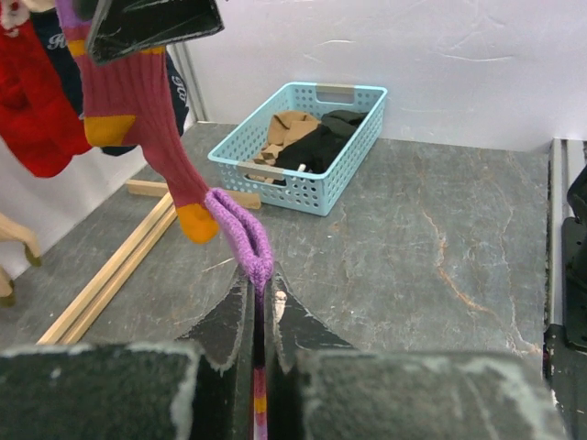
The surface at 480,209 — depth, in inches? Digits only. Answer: 23
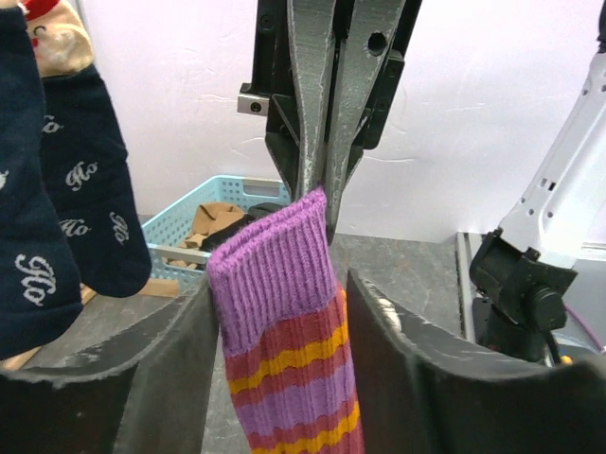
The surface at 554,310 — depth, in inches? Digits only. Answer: 16
